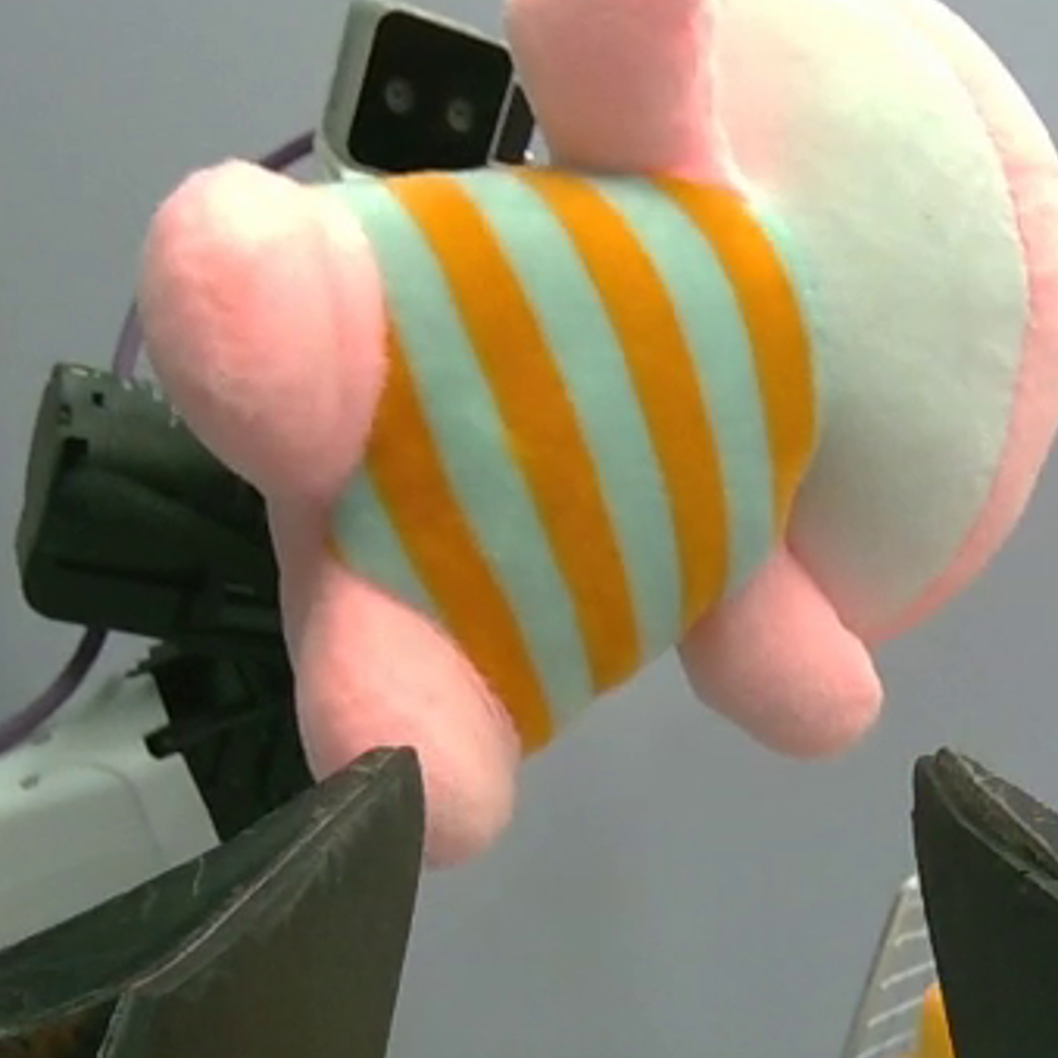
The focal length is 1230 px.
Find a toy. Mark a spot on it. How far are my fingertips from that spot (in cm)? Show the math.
Where the fingertips would meet: pixel (662, 769), depth ≈ 14.9 cm
Toy: pixel (706, 385), depth ≈ 17.9 cm
Forward = object depth - fingertip depth = 17.9 - 14.9 = 3.0 cm
Right of the fingertips ≈ 0.6 cm
Down from the fingertips ≈ -5.2 cm
Distance = √(forward² + right² + down²) = √(3.0² + 0.6² + (-5.2)²) = 6.0 cm
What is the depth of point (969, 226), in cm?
19.3
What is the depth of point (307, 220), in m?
0.161
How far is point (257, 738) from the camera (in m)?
0.376
